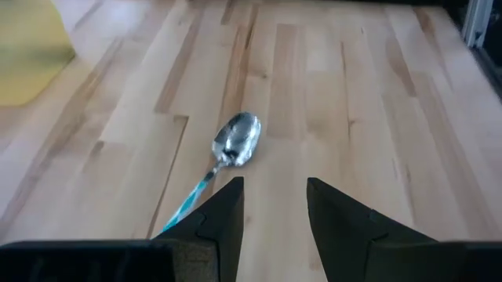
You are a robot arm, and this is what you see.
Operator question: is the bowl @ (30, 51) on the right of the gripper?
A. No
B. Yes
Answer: A. No
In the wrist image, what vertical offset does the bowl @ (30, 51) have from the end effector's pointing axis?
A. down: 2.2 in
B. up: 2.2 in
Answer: B. up: 2.2 in
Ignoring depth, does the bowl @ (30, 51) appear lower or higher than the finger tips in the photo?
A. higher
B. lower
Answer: A. higher
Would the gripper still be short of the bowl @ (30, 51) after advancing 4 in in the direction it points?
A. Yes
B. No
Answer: A. Yes
